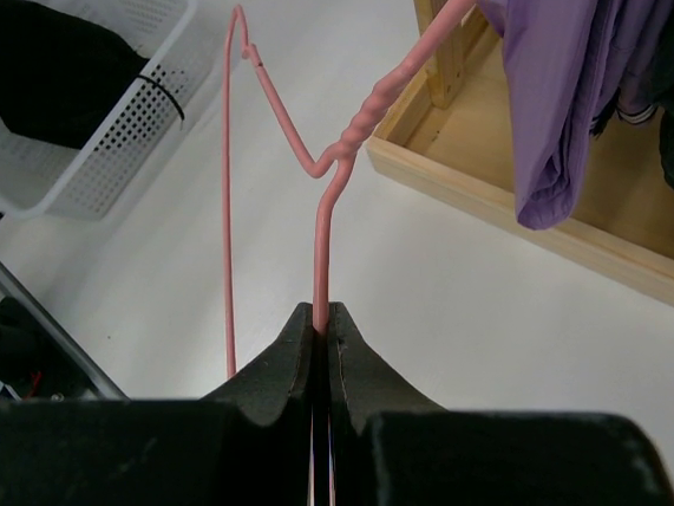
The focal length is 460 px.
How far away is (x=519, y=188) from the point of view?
318 mm

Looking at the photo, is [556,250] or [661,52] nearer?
[661,52]

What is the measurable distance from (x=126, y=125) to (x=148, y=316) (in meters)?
0.228

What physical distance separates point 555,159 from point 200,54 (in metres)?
0.495

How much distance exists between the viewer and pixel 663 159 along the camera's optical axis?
0.921 ft

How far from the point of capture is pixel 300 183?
539 mm

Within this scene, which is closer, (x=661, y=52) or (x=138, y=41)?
(x=661, y=52)

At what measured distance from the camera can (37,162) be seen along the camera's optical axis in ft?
2.224

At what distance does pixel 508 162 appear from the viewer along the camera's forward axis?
1.531 feet

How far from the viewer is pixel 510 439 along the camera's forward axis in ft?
0.109

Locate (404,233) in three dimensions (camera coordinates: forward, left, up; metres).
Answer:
(0.479, -0.069, 0.020)

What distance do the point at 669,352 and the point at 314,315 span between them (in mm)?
375

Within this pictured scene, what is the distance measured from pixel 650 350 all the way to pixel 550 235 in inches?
4.78

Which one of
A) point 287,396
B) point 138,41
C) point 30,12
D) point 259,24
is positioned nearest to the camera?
point 287,396

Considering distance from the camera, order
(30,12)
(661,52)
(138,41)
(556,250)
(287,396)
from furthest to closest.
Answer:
(138,41), (30,12), (556,250), (661,52), (287,396)

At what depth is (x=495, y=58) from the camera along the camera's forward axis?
51.3cm

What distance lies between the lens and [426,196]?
1.593 ft

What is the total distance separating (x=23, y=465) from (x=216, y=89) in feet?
2.193

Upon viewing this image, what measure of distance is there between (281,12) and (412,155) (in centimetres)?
35.4

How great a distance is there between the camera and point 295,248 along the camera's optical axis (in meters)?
0.511

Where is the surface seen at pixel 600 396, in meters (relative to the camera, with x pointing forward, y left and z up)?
(0.378, -0.216, -0.118)

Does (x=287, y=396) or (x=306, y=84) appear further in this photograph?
(x=306, y=84)

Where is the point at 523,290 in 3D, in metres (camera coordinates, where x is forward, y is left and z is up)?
(0.425, -0.171, -0.034)
